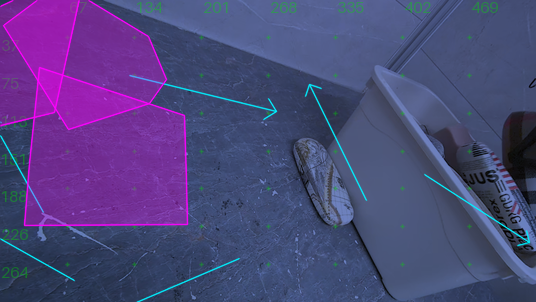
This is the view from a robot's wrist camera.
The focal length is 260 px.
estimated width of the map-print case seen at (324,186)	6.1 cm
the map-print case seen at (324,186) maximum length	15.5 cm
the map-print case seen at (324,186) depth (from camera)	40.5 cm
